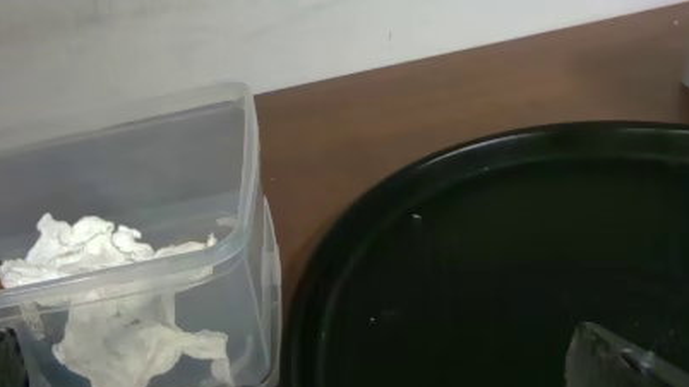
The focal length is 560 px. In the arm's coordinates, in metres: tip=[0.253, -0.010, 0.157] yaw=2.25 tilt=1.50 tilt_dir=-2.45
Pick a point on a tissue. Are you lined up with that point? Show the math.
Tissue: at (120, 298)
Where the gripper would land if lowered vertically: below the image
Error right in the image ≈ -0.097 m
Error up in the image ≈ 0.114 m
Image right, in the arm's axes = (cos(yaw), sin(yaw)) = (cos(2.25), sin(2.25)) = (-0.628, 0.778)
Image up, in the arm's axes = (-sin(yaw), cos(yaw)) = (-0.778, -0.628)
Move = error right * image right + error up * image up = -0.097 * (-0.628, 0.778) + 0.114 * (-0.778, -0.628) = (-0.028, -0.147) m
Target = tip + move = (0.253, -0.010) + (-0.028, -0.147) = (0.225, -0.157) m
Distance to move = sqrt((-0.028)^2 + (-0.147)^2) = 0.150 m
Lined up (within 0.02 m)? 0.150 >= 0.02, so no
